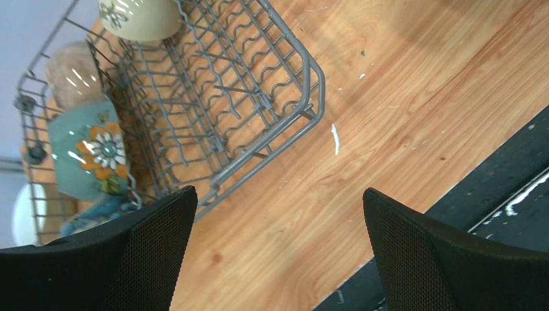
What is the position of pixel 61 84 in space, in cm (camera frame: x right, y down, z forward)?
(-32.2, -10.9, 40.7)

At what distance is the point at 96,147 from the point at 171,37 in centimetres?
22.2

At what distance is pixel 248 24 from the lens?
37.7 cm

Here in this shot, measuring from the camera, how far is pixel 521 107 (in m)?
0.224

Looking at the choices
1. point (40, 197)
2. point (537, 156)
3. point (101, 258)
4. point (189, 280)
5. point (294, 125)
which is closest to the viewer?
point (101, 258)

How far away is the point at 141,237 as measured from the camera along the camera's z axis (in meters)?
0.091

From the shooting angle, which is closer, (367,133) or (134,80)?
(367,133)

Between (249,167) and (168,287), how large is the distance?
9.27 inches

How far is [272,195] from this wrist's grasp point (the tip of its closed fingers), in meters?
0.177

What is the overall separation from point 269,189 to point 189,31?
29.1 cm

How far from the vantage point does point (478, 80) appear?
0.793ft

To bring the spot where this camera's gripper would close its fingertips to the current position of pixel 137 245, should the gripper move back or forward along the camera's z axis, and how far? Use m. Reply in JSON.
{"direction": "back", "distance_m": 0.061}

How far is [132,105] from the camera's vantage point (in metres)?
0.483

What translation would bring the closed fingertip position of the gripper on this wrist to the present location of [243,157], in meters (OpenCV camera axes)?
(-0.030, -0.020, 0.095)

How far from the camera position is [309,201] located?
0.301 meters

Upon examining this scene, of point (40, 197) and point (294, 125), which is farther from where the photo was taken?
point (40, 197)

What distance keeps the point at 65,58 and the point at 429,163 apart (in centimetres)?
50.2

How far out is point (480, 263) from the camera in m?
0.061

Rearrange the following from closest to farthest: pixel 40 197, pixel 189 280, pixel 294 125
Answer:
pixel 294 125, pixel 189 280, pixel 40 197

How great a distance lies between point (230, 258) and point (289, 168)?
0.132 meters

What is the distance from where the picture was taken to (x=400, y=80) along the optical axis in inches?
10.79

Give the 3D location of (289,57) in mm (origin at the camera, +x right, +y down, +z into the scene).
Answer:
(12, -123, 342)

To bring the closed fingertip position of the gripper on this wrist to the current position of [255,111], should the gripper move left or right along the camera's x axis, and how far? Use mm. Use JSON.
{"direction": "left", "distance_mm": 29}

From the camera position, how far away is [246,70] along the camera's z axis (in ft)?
1.169

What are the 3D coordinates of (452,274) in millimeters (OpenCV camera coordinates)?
(44, 30, 71)

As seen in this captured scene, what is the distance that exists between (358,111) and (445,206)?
12.0 centimetres
